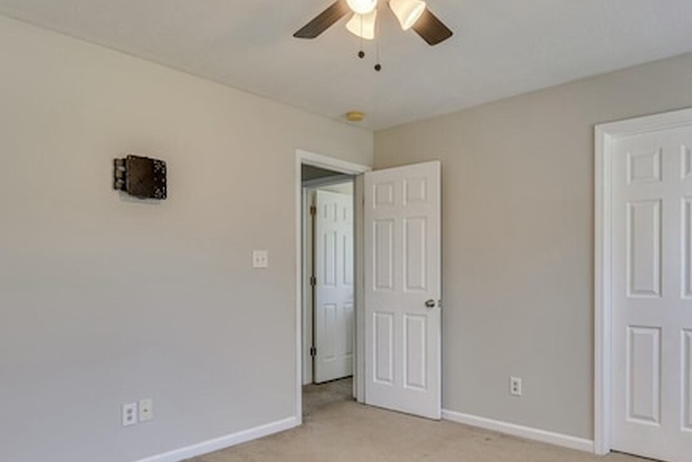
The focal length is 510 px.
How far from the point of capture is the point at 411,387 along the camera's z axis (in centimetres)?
388

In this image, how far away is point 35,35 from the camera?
103 inches

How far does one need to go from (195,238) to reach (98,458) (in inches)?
52.0

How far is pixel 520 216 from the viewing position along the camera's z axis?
3473 mm

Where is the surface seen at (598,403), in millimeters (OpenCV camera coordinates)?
(1557, 1060, 3018)

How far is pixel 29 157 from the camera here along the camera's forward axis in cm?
255

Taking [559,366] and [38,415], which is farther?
[559,366]

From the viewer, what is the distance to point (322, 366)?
5.06 meters

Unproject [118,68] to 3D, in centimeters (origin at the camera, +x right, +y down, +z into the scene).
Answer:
(-124, -88, 290)

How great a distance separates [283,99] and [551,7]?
6.18ft

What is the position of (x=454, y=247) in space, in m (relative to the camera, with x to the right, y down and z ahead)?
(0.82, 0.13, 3.81)

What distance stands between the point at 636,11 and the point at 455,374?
8.26 ft

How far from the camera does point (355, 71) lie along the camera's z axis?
3.13 m

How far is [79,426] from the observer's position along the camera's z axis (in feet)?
8.51

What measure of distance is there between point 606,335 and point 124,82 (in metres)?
3.18

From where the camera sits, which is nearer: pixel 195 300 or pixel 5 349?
pixel 5 349

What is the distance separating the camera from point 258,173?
139 inches

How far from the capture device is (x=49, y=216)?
8.51 ft

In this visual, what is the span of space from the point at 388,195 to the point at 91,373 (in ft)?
8.07

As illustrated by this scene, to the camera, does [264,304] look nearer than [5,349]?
No

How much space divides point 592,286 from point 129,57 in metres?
3.03
